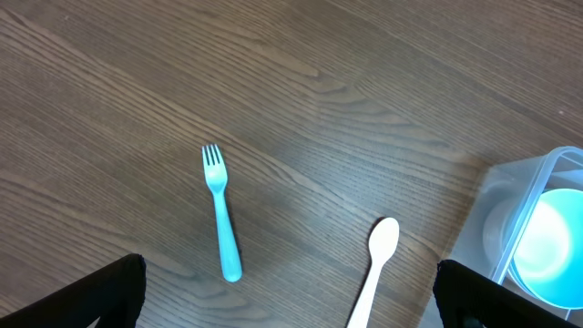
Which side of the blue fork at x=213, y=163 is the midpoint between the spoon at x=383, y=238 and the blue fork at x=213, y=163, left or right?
Right.
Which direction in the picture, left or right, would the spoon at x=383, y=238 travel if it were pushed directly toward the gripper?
Left.
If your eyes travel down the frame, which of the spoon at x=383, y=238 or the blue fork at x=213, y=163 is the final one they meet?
The spoon.
